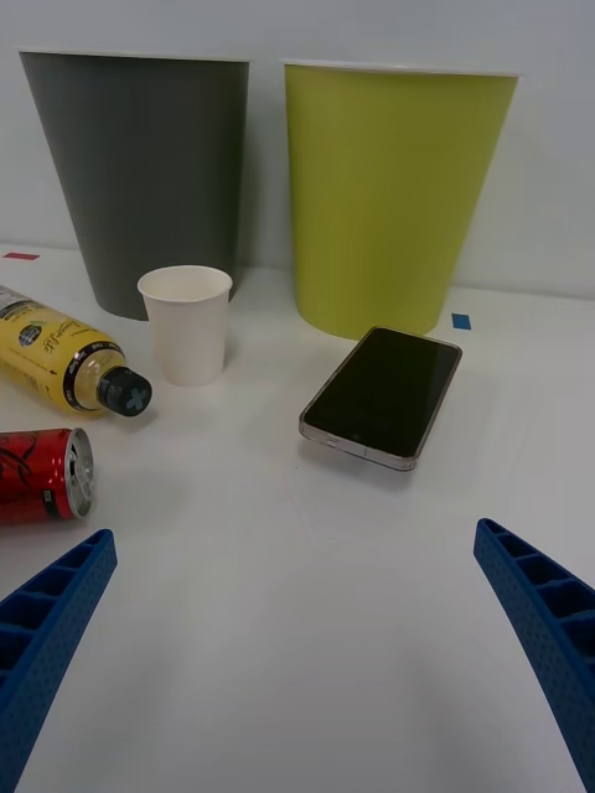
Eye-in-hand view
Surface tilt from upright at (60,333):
75°
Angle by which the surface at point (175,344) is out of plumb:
10°
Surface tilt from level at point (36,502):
81°
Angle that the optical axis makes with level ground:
35°
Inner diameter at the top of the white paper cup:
7 centimeters
